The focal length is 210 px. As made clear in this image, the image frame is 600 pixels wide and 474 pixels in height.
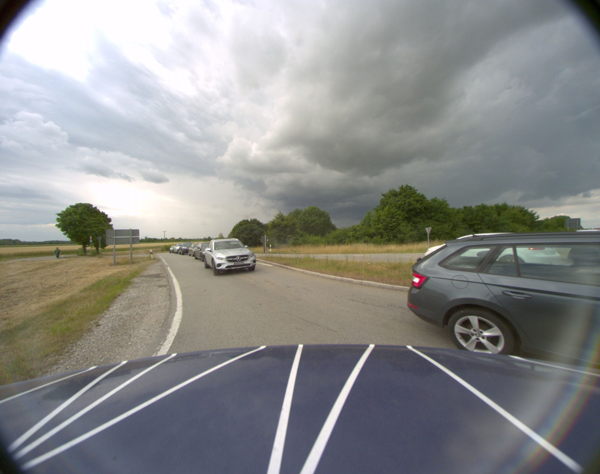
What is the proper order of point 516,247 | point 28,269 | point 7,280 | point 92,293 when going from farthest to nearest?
point 28,269
point 7,280
point 92,293
point 516,247

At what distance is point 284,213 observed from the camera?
35.9 meters

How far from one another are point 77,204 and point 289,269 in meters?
41.7

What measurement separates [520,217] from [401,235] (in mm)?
19710

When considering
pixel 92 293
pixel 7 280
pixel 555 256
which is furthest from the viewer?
pixel 7 280

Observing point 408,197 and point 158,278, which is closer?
point 158,278

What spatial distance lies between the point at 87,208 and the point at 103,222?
112 inches

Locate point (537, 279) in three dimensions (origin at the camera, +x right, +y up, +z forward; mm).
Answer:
(3337, -562, 2970)

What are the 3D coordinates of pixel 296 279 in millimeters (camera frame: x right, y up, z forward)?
(-183, -1573, 8176)

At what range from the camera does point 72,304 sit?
622 cm

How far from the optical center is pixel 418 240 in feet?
99.0

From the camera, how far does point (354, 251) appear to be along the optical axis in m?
22.4

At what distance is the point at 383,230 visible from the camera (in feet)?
101

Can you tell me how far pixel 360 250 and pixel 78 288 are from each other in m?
20.4

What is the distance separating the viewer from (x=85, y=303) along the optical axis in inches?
245

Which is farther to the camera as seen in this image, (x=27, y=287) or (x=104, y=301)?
(x=27, y=287)

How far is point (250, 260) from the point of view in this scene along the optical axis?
958cm

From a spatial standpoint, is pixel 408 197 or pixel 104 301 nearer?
pixel 104 301

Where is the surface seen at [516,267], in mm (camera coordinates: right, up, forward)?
(2378, -314, 2323)

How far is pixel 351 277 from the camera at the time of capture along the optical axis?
734 centimetres

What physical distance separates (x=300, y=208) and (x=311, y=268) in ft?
130

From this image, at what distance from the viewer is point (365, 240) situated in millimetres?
31657

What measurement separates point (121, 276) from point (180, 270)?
9.27 feet
